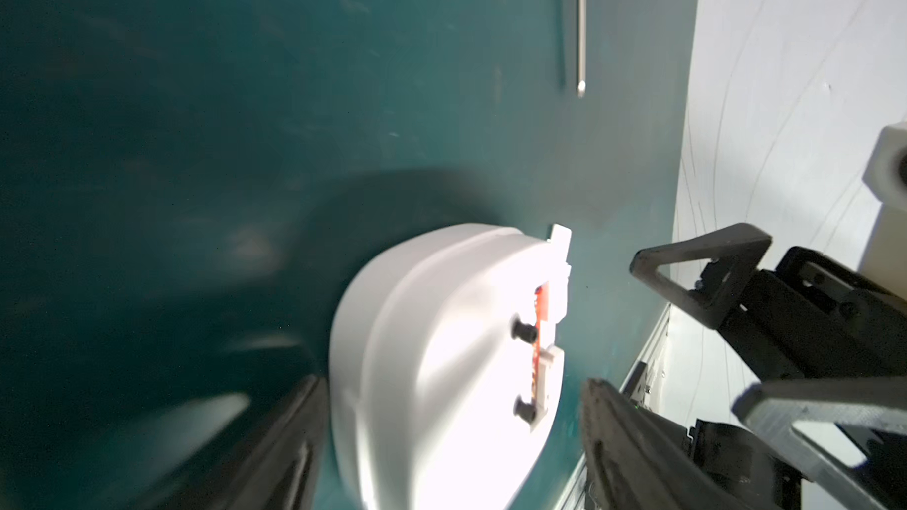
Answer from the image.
gripper tip distance to the black knob at (524,331) (inches) = 1.3
